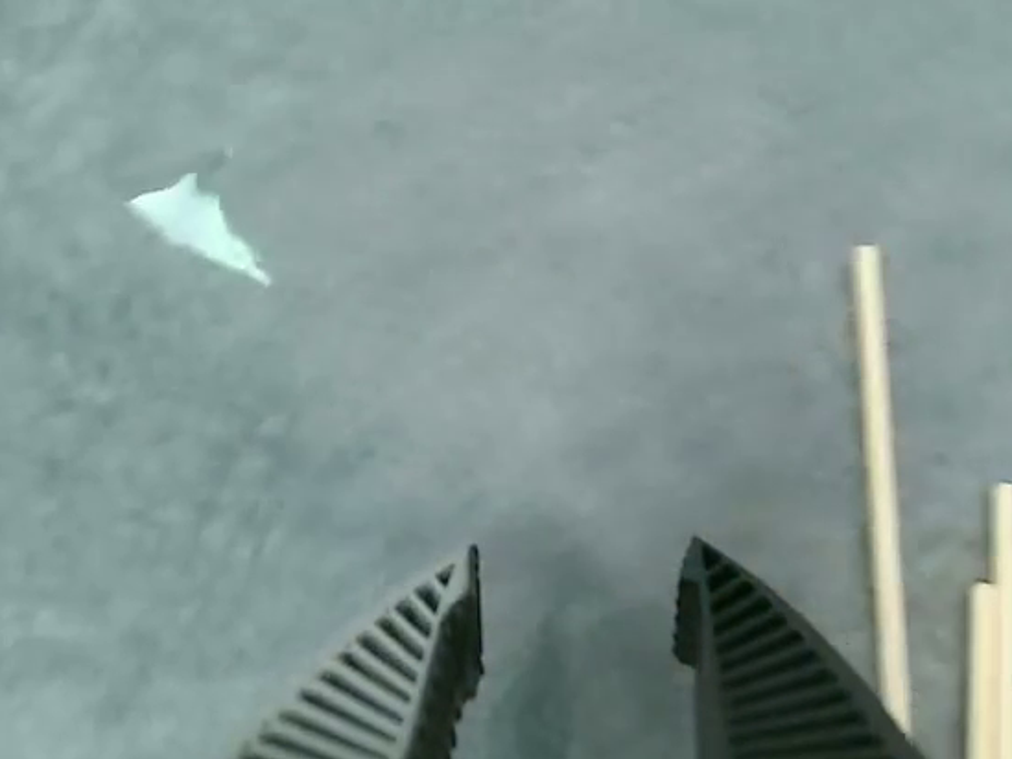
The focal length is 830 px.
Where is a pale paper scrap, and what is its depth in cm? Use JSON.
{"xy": [198, 229], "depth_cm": 19.0}
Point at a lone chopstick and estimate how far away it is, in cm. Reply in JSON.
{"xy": [880, 457], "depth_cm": 20.4}
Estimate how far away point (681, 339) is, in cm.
20.6
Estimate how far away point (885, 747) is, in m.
0.086
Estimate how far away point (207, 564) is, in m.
0.170
